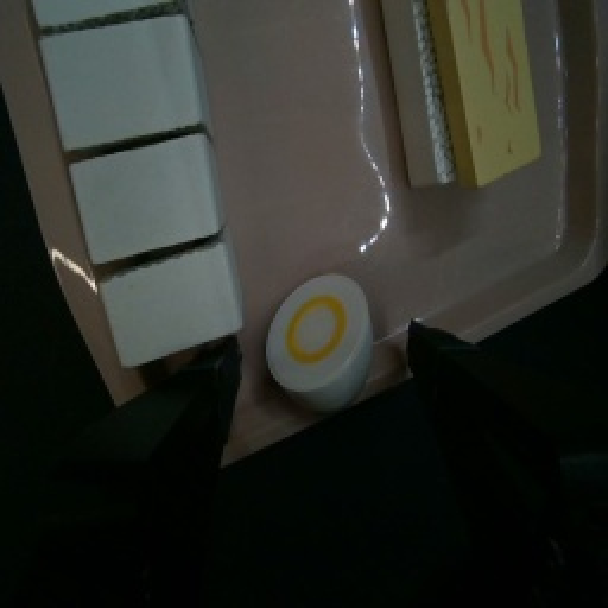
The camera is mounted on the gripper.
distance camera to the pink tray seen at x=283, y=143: 132mm.
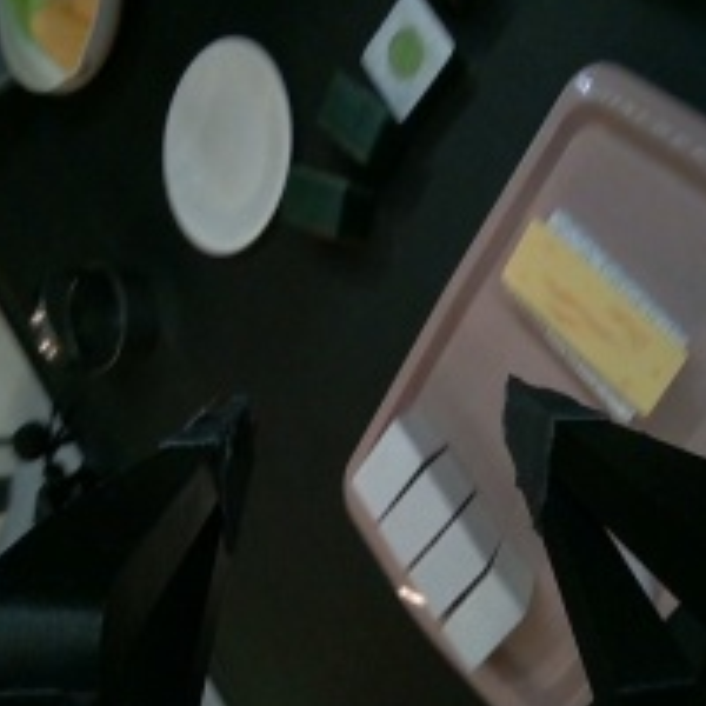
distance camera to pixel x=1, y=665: 70mm.
